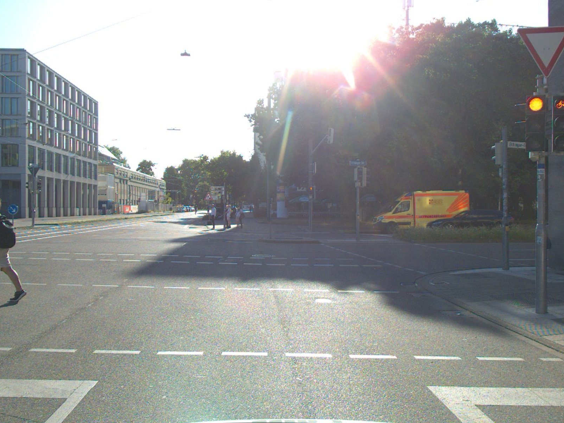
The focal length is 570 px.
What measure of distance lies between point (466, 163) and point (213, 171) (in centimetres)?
4018

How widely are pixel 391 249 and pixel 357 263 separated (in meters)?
4.76

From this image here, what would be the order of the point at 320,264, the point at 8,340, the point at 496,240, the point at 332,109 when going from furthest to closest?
the point at 332,109, the point at 496,240, the point at 320,264, the point at 8,340

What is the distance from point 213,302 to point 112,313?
1836mm

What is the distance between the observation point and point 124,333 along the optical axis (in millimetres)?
6985

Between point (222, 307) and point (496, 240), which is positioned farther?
point (496, 240)

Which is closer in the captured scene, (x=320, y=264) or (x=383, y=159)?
(x=320, y=264)

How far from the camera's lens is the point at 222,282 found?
39.3 ft

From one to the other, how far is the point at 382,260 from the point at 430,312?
8.64 meters

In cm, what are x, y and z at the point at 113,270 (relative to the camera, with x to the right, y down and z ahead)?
(-410, 136, 1379)

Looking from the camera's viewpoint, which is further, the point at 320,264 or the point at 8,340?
the point at 320,264

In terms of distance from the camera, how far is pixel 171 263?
15755 mm

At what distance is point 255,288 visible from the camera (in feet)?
37.1

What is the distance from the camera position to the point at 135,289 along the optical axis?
10.9 m

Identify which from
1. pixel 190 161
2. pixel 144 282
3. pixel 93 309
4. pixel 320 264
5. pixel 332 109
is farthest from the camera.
pixel 190 161

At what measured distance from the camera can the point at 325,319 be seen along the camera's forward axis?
327 inches

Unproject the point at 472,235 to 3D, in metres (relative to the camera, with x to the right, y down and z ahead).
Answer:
(8.23, 1.02, 24.90)

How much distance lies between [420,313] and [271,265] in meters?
7.32

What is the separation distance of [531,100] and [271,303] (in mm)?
5045

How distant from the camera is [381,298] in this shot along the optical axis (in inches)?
409

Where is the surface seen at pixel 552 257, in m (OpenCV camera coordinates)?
(6.88, 1.13, 14.69)

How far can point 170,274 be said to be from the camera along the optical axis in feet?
44.1

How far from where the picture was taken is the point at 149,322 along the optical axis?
775cm
